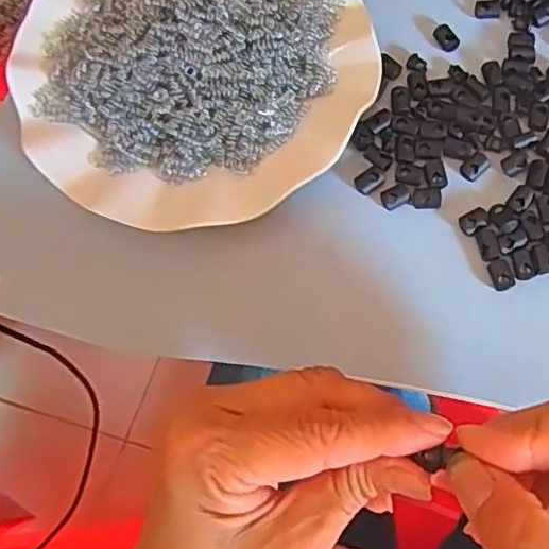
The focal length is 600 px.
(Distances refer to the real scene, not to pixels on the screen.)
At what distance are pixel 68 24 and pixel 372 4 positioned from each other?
6.55 inches

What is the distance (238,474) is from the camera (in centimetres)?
20.8

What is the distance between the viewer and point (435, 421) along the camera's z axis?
215 mm

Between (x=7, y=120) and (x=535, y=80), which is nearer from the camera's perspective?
(x=535, y=80)

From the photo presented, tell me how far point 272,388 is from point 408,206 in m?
0.13

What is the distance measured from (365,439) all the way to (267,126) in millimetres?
169

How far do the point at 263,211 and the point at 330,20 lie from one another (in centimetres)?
11.3

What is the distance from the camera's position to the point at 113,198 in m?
0.32

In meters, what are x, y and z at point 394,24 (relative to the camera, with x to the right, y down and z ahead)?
(0.068, -0.144, 0.321)

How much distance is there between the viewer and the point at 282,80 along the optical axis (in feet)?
1.01

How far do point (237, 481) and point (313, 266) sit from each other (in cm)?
12.2

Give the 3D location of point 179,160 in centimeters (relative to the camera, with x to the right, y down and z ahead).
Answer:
(-4.6, -6.0, 31.6)

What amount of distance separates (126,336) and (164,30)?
15.7cm

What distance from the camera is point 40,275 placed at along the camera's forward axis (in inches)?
13.08

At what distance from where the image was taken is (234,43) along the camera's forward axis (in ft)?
1.02

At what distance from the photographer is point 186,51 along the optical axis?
0.31 meters

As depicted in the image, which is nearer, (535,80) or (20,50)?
(535,80)

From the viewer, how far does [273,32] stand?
30.9 cm

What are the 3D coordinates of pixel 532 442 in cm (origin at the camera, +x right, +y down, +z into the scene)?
(8.5, 5.5, 19.5)

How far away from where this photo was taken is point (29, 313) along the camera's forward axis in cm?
33.8
